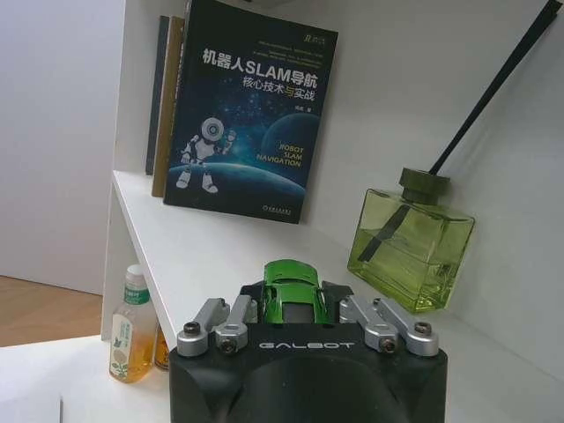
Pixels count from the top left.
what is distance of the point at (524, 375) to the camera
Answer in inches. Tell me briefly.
Somewhere near 9.3 in.
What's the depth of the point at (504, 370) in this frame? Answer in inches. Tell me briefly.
About 9.3 in from the camera.
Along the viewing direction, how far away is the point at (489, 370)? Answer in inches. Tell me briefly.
Somewhere near 9.3 in.
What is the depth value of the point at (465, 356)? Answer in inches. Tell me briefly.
Roughly 9.7 in.
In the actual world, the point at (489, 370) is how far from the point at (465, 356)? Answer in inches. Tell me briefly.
Just about 0.6 in.
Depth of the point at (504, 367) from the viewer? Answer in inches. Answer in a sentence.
The point at (504, 367) sits about 9.5 in away.
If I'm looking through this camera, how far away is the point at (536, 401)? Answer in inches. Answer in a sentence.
Its depth is about 8.4 in.
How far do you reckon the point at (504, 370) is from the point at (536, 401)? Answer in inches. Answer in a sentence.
The distance is about 1.0 in.
